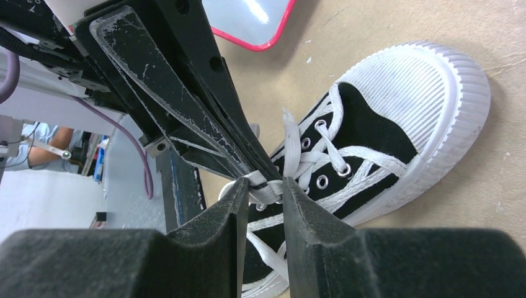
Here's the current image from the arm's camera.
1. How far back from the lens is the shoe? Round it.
15 cm
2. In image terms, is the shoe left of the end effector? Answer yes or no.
No
